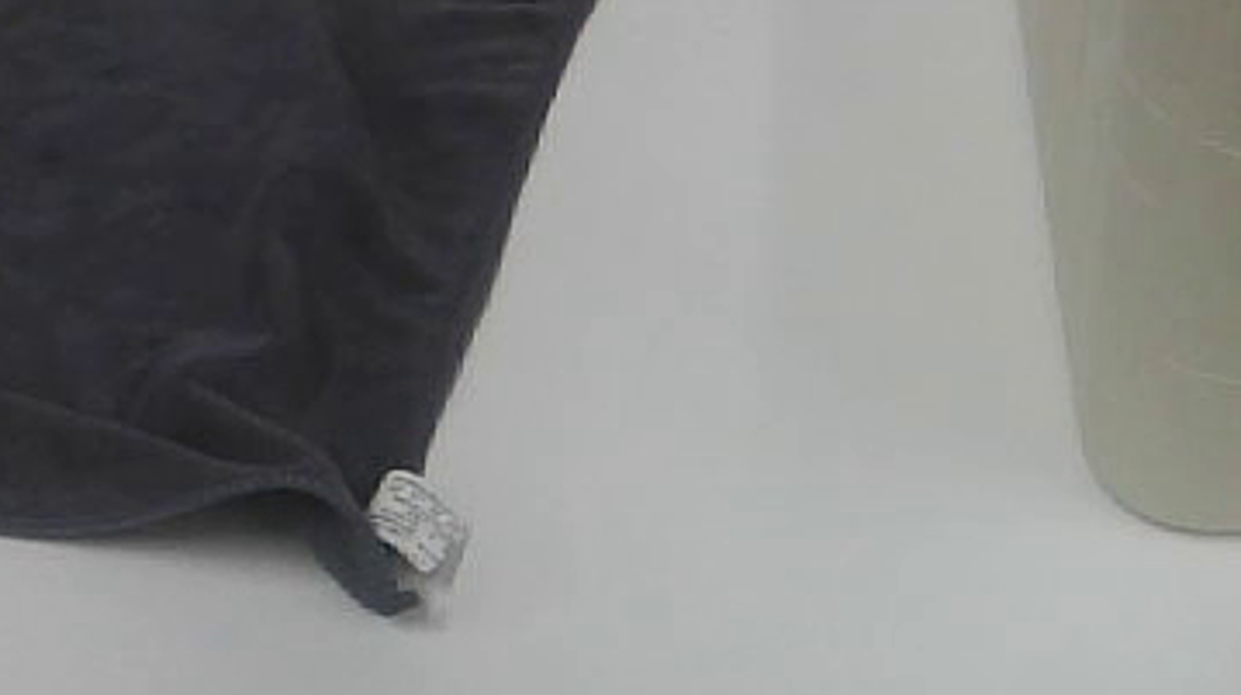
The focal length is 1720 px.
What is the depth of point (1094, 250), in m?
0.44
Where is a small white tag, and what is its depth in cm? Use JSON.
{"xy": [413, 520], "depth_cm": 44.7}
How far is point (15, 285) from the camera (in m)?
0.51
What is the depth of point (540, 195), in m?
0.55
